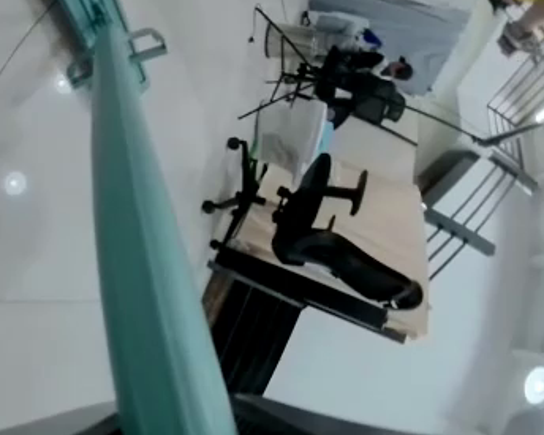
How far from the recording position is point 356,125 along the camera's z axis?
3.48m

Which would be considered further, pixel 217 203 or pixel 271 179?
pixel 271 179

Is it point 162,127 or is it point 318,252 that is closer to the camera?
point 162,127

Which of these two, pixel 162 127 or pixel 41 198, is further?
pixel 162 127

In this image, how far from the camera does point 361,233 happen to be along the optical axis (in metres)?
2.52

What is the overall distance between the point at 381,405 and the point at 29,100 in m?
3.80

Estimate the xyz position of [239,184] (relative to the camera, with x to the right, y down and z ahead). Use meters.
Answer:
(-0.211, -0.228, 1.663)

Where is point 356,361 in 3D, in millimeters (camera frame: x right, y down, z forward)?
(1125, 1625, 2627)

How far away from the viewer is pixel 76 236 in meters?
0.41

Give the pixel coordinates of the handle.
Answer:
(151, 310)

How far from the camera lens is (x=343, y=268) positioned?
1.18 m

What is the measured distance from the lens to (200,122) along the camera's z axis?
894 mm

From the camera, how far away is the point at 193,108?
2.698 ft

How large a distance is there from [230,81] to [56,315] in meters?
1.15

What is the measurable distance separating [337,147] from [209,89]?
101.75 inches

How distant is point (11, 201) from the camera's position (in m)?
0.25

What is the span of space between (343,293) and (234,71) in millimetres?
1424

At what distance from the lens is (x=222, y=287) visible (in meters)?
1.66
